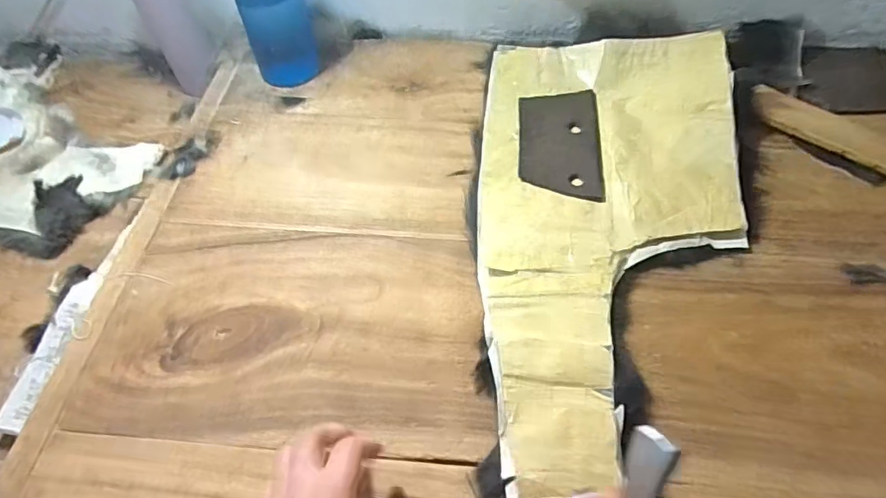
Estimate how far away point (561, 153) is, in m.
0.61
